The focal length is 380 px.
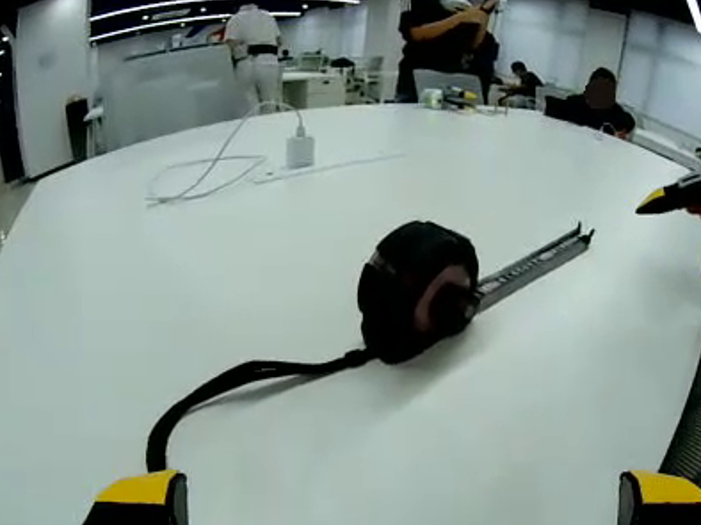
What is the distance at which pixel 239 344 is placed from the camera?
0.27m

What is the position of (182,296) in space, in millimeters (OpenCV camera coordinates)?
(-154, 26, 318)

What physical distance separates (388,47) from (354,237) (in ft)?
20.91

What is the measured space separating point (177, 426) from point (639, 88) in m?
6.05

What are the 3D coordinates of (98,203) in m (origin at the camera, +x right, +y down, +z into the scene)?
(-0.436, -0.112, 0.537)

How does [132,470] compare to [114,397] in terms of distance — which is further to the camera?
[114,397]

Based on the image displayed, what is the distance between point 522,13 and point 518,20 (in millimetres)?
155

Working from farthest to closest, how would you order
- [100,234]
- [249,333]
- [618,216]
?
[618,216]
[100,234]
[249,333]

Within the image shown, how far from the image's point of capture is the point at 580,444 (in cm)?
18.2

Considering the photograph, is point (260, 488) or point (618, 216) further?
point (618, 216)

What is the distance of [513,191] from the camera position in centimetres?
56.1

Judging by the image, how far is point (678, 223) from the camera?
53.2 cm

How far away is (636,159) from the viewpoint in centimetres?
104.9

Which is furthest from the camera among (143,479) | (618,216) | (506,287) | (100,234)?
(618,216)

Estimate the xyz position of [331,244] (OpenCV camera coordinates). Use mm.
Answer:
(-20, -19, 394)

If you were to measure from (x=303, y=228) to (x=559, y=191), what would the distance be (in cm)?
45.6

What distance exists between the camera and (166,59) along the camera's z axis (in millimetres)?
940

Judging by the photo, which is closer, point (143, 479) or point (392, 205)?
point (143, 479)

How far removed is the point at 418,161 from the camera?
2.209 feet

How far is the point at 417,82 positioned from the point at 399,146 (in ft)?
2.92

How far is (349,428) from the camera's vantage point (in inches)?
8.11

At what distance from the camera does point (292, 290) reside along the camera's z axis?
12.75 inches

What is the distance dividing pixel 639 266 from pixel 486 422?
1.131 ft
